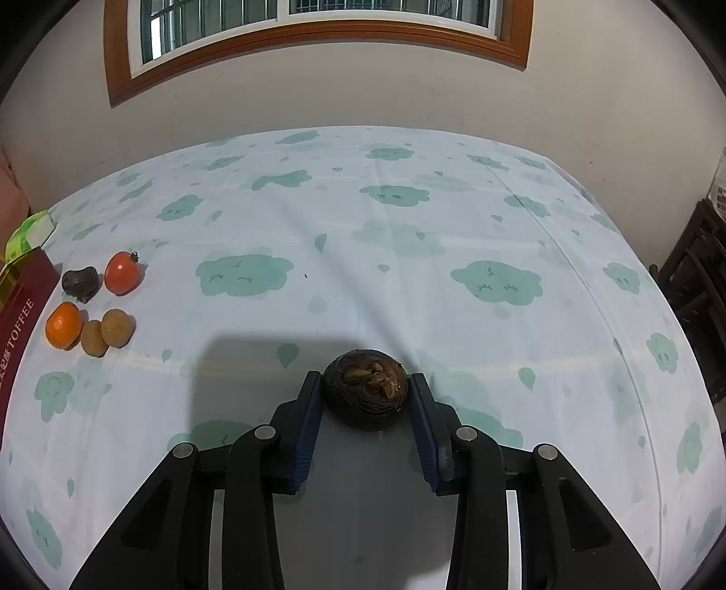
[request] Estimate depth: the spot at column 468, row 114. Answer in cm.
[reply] 68.7 centimeters
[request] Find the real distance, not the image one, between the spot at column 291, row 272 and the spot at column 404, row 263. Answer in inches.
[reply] 3.0 inches
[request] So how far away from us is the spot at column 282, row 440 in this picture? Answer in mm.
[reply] 76 millimeters
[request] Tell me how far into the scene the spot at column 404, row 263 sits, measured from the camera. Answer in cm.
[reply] 18.5 centimeters
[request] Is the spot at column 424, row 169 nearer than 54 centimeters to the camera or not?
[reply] yep
